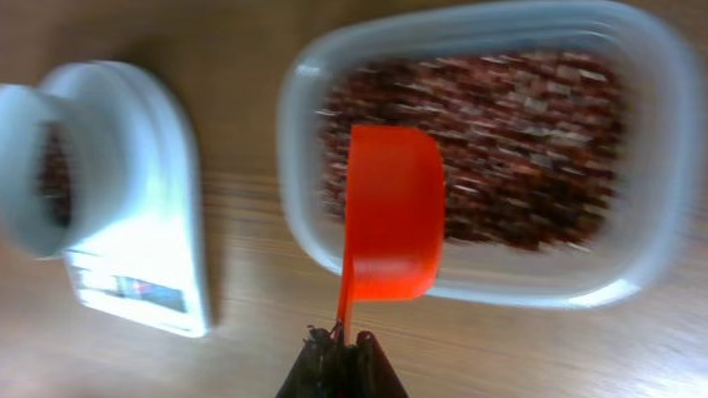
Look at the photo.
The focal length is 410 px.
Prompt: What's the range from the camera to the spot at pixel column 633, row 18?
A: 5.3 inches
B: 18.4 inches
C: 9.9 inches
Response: A

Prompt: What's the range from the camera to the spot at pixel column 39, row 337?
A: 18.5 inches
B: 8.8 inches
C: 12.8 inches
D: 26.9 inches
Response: A

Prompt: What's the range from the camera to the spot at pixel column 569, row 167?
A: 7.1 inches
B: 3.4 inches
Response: A

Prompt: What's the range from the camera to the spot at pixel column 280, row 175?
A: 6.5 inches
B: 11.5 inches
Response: B

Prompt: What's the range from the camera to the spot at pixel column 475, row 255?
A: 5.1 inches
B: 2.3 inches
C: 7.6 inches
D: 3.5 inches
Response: C

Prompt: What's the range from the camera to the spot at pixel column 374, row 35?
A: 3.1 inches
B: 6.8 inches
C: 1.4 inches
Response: B

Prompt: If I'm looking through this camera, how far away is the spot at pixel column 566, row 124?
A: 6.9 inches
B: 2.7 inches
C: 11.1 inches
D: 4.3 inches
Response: A

